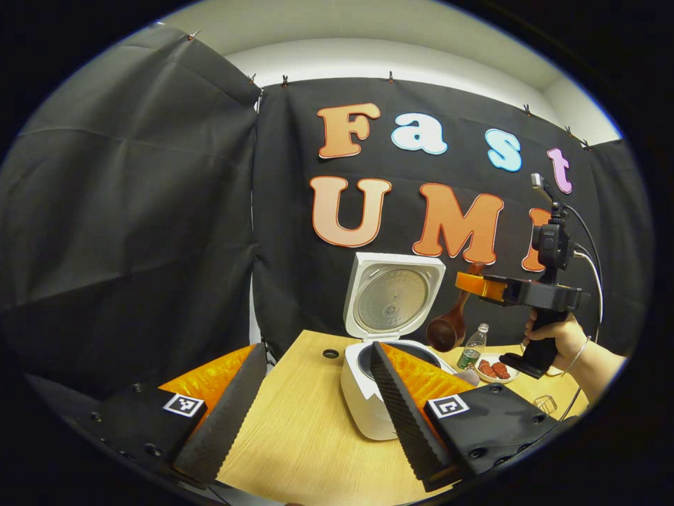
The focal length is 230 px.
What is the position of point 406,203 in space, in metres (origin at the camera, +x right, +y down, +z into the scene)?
(0.273, -0.216, 0.823)

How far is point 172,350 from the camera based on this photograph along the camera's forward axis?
1.756ft

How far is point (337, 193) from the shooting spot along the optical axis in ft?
2.896

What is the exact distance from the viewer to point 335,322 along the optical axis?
38.52 inches

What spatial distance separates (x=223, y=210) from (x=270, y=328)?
0.697 meters

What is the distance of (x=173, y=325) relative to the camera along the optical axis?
0.555m

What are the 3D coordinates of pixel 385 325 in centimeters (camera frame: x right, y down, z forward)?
(12.9, 21.1, 54.7)

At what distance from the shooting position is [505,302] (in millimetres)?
212

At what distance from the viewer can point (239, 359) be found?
113mm

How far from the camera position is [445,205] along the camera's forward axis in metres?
0.787

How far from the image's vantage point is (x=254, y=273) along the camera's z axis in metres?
0.995

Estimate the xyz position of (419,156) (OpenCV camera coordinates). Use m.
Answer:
(0.341, -0.441, 0.792)

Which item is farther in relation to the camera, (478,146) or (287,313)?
(287,313)

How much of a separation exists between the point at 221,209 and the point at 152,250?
1.135 feet

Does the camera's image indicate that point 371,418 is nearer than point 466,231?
Yes

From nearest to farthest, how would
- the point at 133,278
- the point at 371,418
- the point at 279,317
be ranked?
the point at 371,418 < the point at 133,278 < the point at 279,317

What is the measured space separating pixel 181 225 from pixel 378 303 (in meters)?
0.635

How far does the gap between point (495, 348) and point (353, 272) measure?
80.1cm

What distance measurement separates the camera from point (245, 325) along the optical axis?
978 mm

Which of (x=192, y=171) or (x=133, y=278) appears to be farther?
(x=192, y=171)

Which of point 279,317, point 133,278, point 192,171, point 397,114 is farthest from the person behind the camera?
point 279,317

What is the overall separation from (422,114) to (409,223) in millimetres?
567

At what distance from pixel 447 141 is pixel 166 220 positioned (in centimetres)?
108.5
